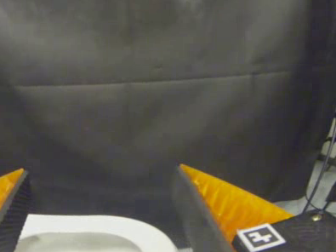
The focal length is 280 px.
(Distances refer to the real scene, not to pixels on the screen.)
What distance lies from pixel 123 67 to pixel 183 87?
0.558ft

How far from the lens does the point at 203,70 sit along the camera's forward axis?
0.730m

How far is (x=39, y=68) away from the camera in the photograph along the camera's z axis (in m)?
0.675

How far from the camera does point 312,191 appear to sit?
3.327 feet

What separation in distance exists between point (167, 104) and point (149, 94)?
5.6cm

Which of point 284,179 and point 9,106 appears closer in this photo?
point 9,106

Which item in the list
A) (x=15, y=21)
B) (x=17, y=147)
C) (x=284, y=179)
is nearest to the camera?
(x=15, y=21)

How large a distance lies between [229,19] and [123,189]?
0.625 meters

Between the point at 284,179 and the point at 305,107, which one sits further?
the point at 284,179

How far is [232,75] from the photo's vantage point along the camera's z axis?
740 millimetres

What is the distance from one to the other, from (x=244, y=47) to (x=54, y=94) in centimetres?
54.2

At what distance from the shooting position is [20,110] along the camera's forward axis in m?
0.702

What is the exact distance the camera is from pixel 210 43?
713 millimetres

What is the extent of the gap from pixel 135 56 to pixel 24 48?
1.016 ft

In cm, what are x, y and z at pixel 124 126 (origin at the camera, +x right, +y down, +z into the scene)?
(-11.6, 0.2, 74.7)

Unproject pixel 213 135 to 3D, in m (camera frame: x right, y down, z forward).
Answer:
(0.130, 0.032, 0.785)

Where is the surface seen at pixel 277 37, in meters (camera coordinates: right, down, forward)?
(0.326, -0.265, 0.720)

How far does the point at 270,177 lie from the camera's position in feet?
2.940

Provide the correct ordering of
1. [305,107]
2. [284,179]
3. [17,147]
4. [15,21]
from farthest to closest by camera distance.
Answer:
1. [284,179]
2. [305,107]
3. [17,147]
4. [15,21]

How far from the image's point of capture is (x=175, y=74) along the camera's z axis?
0.726m

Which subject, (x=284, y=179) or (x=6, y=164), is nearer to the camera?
(x=6, y=164)

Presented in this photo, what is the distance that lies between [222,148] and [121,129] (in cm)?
29.6

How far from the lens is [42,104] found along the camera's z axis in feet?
2.308
